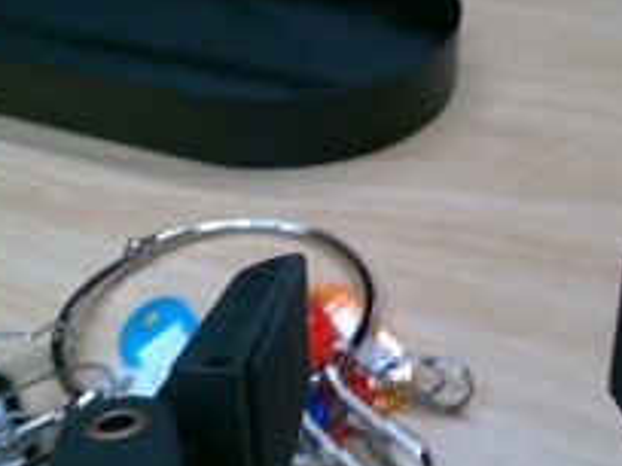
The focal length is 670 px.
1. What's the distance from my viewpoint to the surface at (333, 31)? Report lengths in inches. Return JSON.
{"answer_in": 13.2}
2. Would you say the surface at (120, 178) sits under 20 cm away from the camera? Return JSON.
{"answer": false}
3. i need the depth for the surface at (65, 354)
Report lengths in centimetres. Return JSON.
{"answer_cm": 18.3}
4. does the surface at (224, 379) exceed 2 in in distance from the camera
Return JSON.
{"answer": true}
